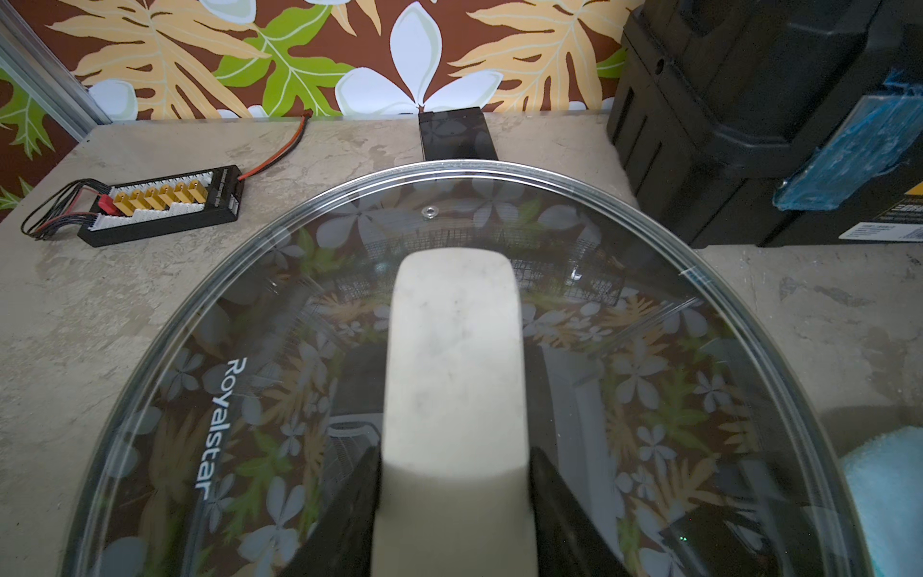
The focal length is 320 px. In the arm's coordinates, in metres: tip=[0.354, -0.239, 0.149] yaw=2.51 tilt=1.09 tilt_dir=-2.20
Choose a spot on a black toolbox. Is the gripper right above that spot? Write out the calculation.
Black toolbox: pixel (745, 79)
Where the gripper would land: (458, 466)
Error right in the image ≈ 0.175 m
Error up in the image ≈ 0.193 m
Image right, in the arm's axes = (cos(yaw), sin(yaw)) = (cos(2.51), sin(2.51)) = (-0.807, 0.590)
Image up, in the arm's axes = (-sin(yaw), cos(yaw)) = (-0.590, -0.807)
Move = error right * image right + error up * image up = 0.175 * (-0.807, 0.590) + 0.193 * (-0.590, -0.807) = (-0.255, -0.053) m
New position = tip + move = (0.354, -0.239) + (-0.255, -0.053) = (0.099, -0.292) m
Distance to move = sqrt((-0.255)^2 + (-0.053)^2) = 0.260 m
Lined up (within 0.02 m)? 0.260 >= 0.02, so no
